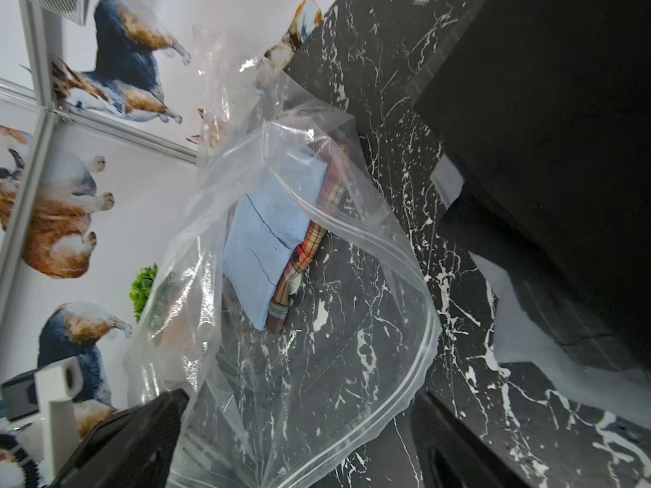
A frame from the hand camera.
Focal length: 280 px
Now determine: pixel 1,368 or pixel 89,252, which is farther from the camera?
Pixel 89,252.
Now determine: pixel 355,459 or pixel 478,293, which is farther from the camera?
Pixel 355,459.
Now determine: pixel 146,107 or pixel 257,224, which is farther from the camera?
Pixel 146,107.
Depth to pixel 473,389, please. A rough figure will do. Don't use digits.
Two hundred thirty-six millimetres.
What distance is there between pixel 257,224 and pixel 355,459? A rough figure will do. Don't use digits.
Three hundred thirty-eight millimetres.
